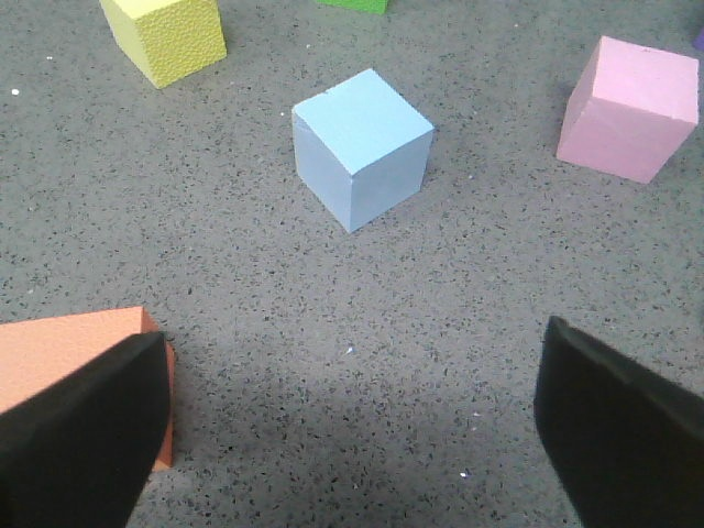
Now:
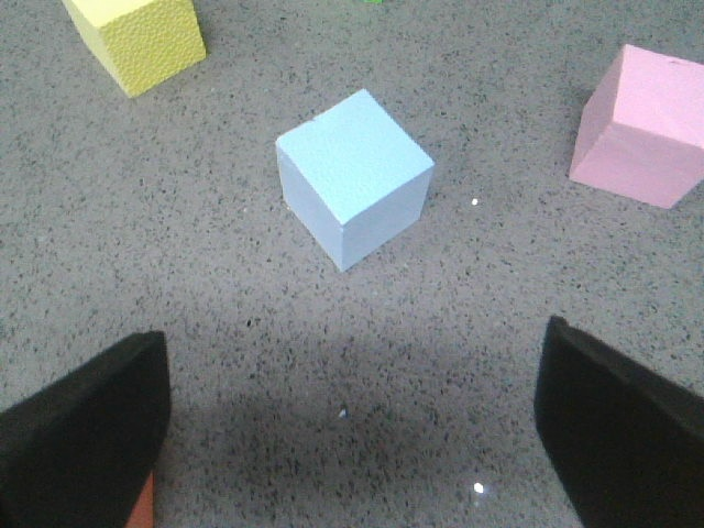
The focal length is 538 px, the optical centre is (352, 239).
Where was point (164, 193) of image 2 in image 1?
[187, 166]
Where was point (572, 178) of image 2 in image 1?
[559, 158]
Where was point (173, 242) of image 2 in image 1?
[195, 207]
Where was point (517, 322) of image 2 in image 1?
[510, 277]
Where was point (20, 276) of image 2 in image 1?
[54, 233]
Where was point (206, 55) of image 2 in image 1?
[226, 54]
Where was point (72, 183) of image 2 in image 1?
[104, 157]
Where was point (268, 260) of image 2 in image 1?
[282, 223]
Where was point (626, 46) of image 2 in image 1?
[603, 37]
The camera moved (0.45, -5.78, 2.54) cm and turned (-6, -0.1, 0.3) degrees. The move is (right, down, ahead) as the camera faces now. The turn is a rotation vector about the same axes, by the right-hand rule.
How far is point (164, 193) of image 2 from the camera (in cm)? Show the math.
Match in image 1: (187, 166)
Lens distortion: small
Without the rotation = (187, 166) rotated by (6, 0.1, -0.3) degrees = (184, 109)
Disparity in y = 109 − 193 = -84 px
Pixels from centre = 109 − 239 = -130 px
Depth = (focal length × move down − pixels from centre × move ahead) ÷ disparity = (538 × (-5.78) − (-130) × 2.54) ÷ (-84) = (-3109.64 − (-330.2)) ÷ (-84) = -2779.44 ÷ (-84) = 33.1 cm
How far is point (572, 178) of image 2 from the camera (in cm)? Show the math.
Match in image 1: (559, 158)
Lens distortion: small
Without the rotation = (559, 158) rotated by (6, 0.1, -0.3) degrees = (564, 98)
Disparity in y = 98 − 178 = -80 px
Pixels from centre = 98 − 239 = -141 px
Depth = (focal length × move down − pixels from centre × move ahead) ÷ disparity = (538 × (-5.78) − (-141) × 2.54) ÷ (-80) = (-3109.64 − (-358.14)) ÷ (-80) = -2751.5 ÷ (-80) = 34.4 cm
